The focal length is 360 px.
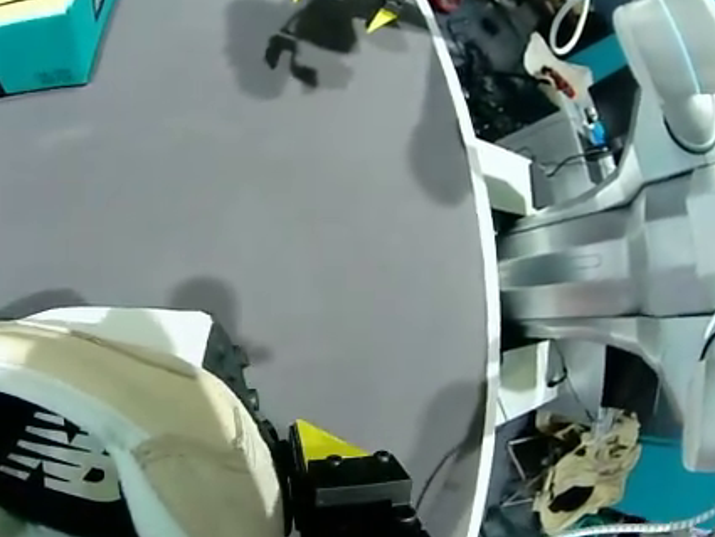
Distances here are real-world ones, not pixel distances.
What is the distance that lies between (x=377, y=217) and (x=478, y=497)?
54.0cm

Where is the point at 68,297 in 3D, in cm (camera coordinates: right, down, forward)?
(-30.2, 2.6, 28.4)

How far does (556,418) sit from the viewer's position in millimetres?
1664

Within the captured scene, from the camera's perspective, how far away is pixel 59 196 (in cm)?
28.9

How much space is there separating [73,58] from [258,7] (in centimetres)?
31.0

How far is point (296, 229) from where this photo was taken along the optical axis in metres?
0.427

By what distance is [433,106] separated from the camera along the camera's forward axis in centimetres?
59.1

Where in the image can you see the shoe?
[142,463]

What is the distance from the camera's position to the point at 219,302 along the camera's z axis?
0.370m

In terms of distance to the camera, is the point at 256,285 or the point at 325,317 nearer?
the point at 256,285

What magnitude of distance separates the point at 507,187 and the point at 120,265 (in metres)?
1.041

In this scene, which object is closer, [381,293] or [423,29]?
[381,293]

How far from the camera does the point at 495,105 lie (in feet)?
5.874

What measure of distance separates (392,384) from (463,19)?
268.0 centimetres

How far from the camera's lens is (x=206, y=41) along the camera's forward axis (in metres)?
0.399

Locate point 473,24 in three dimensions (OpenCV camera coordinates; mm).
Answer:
(981, -1814, 2128)

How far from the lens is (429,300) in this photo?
1.696 ft

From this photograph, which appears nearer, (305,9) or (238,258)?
(238,258)
